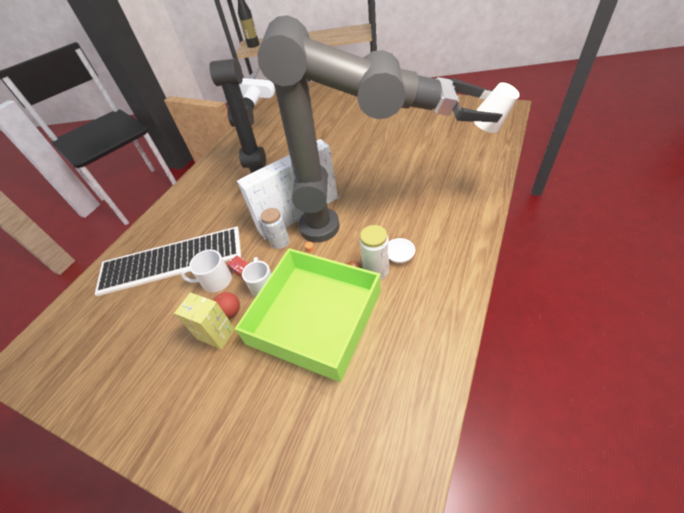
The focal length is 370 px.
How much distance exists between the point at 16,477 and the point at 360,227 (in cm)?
163.3

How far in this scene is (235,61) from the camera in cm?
99.0

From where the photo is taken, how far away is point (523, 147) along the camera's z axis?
2.329 metres

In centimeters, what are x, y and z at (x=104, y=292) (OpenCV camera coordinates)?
(-69.9, 10.7, 108.1)

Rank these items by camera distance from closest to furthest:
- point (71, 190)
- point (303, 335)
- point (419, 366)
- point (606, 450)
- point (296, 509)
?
point (296, 509)
point (419, 366)
point (303, 335)
point (606, 450)
point (71, 190)

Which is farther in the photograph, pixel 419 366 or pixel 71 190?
pixel 71 190

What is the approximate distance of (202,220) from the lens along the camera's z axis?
4.098 ft

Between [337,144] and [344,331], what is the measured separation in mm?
823

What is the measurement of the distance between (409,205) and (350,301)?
0.401m

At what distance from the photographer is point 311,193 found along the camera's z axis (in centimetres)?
98.1

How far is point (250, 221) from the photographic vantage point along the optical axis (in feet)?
3.996

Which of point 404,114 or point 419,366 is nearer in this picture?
point 419,366

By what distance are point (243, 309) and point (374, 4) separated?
136.0cm

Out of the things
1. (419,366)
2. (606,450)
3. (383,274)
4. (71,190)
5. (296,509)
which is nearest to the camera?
(296,509)

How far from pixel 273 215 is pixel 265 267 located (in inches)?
5.82

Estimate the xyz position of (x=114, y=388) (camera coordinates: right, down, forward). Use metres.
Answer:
(-0.553, 0.321, 0.891)

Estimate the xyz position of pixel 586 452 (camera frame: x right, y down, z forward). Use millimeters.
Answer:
(833, 667, 1248)

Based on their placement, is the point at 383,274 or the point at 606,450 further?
the point at 606,450

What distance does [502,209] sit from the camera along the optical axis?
112.1 centimetres

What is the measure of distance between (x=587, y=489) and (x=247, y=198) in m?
1.408

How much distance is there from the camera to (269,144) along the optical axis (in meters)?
1.497

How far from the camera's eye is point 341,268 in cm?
96.2

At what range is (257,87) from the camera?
130.1cm
